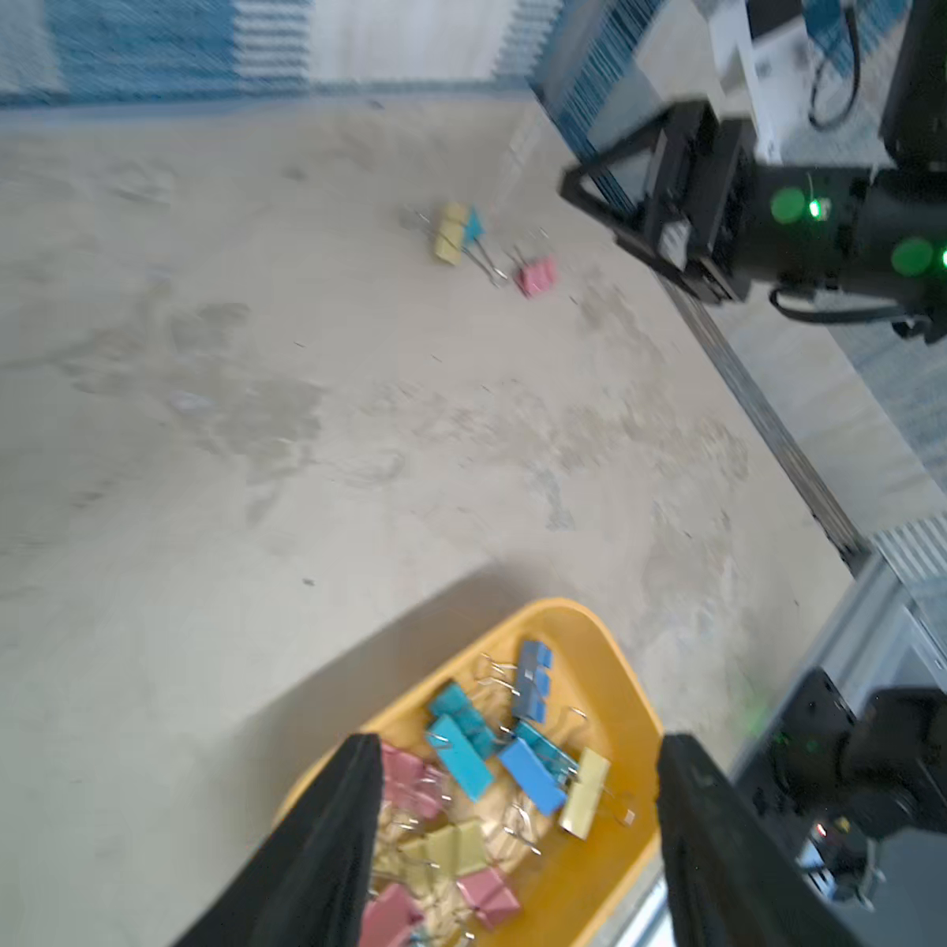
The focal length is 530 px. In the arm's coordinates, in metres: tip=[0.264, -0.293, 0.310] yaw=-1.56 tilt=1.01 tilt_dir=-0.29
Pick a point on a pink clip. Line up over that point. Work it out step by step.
Pink clip: at (388, 915)
Spot straight below the gripper: (323, 753)
Offset right in the image ≈ 0.047 m
Offset up in the image ≈ -0.078 m
Image right, in the arm's axes = (cos(yaw), sin(yaw)) = (cos(-1.56), sin(-1.56)) = (0.011, -1.000)
Image up, in the arm's axes = (-sin(yaw), cos(yaw)) = (1.000, 0.011)
Move = offset right × image right + offset up × image up = 0.047 × (0.011, -1.000) + (-0.078) × (1.000, 0.011) = (-0.077, -0.048) m
Target = tip + move = (0.264, -0.293) + (-0.077, -0.048) = (0.187, -0.341) m
Distance to move = √((-0.077)² + (-0.048)²) = 0.091 m
Lined up already (within 0.02 m)? 0.091 ≥ 0.02, so no
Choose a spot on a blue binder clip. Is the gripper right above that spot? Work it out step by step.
Blue binder clip: at (536, 659)
Spot straight below the gripper: (323, 753)
Offset right in the image ≈ 0.141 m
Offset up in the image ≈ 0.058 m
Image right, in the arm's axes = (cos(yaw), sin(yaw)) = (cos(-1.56), sin(-1.56)) = (0.011, -1.000)
Image up, in the arm's axes = (-sin(yaw), cos(yaw)) = (1.000, 0.011)
Move = offset right × image right + offset up × image up = 0.141 × (0.011, -1.000) + 0.058 × (1.000, 0.011) = (0.060, -0.140) m
Target = tip + move = (0.264, -0.293) + (0.060, -0.140) = (0.324, -0.433) m
Distance to move = √(0.060² + (-0.140)²) = 0.152 m
Lined up (within 0.02 m)? 0.152 ≥ 0.02, so no
